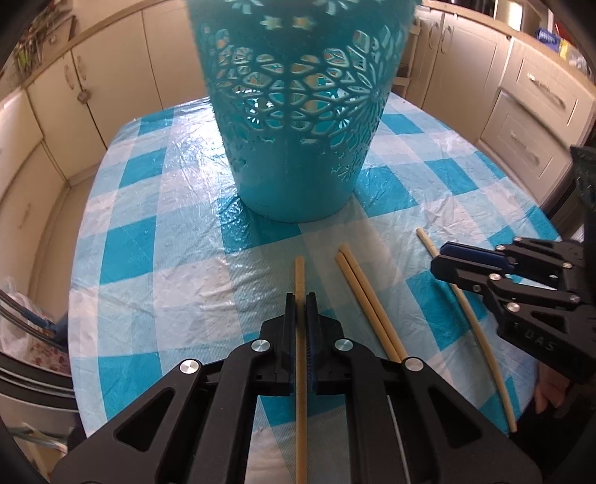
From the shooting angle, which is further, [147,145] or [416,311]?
[147,145]

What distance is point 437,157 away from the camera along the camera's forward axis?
0.23 m

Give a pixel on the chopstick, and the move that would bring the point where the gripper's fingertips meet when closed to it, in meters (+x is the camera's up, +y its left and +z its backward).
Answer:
(301, 372), offset (-0.035, -0.003, 0.022)

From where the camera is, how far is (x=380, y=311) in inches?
4.99

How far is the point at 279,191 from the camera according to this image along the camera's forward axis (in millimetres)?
139

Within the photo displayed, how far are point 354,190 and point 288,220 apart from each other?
0.07 m

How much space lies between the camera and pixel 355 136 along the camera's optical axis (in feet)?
0.36

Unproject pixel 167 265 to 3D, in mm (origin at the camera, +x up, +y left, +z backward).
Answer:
(-16, 91, -143)

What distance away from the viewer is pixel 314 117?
0.09 meters

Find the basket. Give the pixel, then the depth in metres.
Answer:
(298,112), 0.089 metres

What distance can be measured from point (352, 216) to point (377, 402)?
141 mm

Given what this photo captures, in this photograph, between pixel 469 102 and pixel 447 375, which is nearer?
pixel 447 375

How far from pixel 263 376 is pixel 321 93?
110 millimetres

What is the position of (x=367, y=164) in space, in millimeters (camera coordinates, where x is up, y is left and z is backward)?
(78, -71, -211)

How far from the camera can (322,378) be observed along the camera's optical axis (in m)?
0.07

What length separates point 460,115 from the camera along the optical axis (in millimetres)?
607

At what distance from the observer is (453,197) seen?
19.1 centimetres

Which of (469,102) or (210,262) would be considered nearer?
(210,262)

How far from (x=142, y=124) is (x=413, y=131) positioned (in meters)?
0.39
